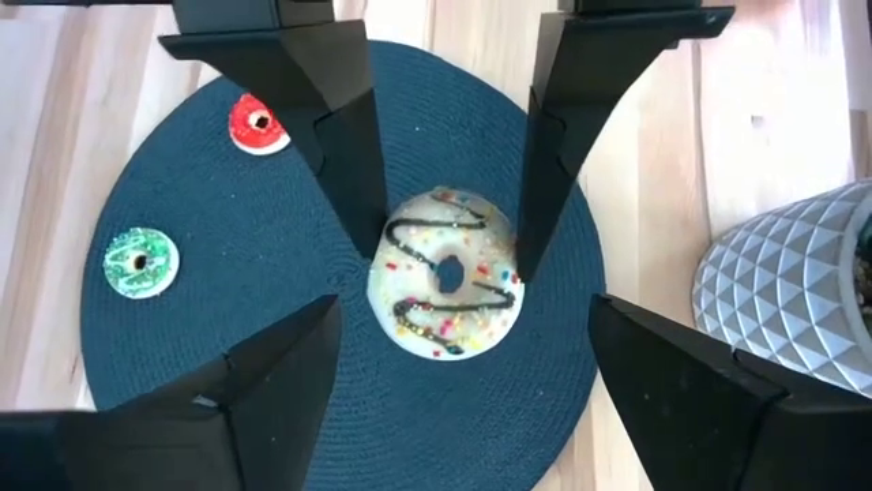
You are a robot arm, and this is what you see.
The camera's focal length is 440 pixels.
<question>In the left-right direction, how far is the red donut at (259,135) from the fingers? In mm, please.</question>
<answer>Just about 140 mm to the left.</answer>
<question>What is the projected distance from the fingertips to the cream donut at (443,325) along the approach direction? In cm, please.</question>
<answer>1.2 cm ahead.</answer>
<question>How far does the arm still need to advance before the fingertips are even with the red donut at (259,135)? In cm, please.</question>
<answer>23.8 cm forward.</answer>
